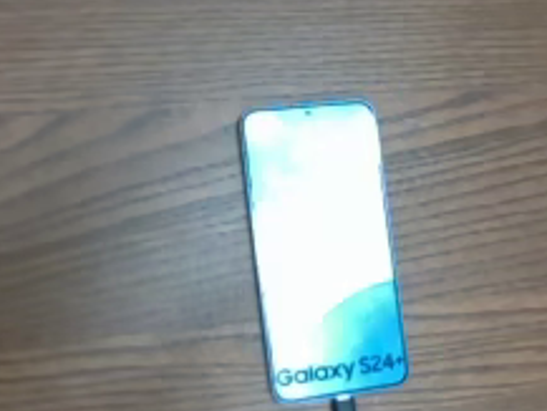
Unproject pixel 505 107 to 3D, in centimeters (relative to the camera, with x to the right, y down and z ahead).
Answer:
(13.7, -5.8, 47.8)

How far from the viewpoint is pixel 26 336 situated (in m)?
0.42

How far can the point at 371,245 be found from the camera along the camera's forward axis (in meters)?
0.45

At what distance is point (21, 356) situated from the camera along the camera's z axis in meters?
0.42

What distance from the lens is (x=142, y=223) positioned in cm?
43.6

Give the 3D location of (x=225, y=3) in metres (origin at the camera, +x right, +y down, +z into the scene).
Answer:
(-0.026, -0.111, 0.457)

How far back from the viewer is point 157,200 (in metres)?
0.44

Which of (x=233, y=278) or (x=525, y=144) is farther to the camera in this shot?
(x=525, y=144)

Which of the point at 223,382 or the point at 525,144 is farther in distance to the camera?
the point at 525,144

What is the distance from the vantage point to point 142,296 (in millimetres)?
432

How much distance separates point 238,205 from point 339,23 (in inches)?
4.70

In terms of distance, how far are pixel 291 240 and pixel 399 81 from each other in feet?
0.37

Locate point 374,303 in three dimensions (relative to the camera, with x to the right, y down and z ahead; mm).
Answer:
(55, 53, 442)

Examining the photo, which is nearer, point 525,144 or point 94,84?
point 94,84

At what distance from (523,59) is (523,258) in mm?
119

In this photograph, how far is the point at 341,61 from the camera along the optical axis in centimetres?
46.4

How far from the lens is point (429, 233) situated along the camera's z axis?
18.15 inches

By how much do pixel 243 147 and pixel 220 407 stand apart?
0.14m

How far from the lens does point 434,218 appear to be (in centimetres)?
46.3

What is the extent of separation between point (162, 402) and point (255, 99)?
6.65 inches

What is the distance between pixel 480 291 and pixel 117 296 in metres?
0.20
